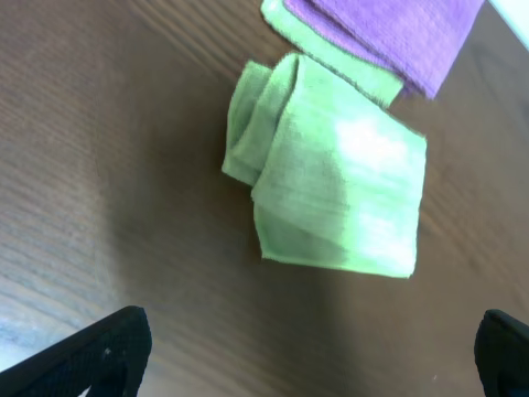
Please report the left/right offset of the green cloth at column 330, row 160 from the gripper. In millimeters, please. Reply in plain English. To line the gripper up with the green cloth at column 330, row 160, it needs to move 14mm to the right.
Along the line the hand is pointing, how far ahead of the fingertips does the green cloth at column 330, row 160 lie? In millimeters, please. Reply in plain English. The approach-axis offset between the TCP and the green cloth at column 330, row 160 is 151mm.
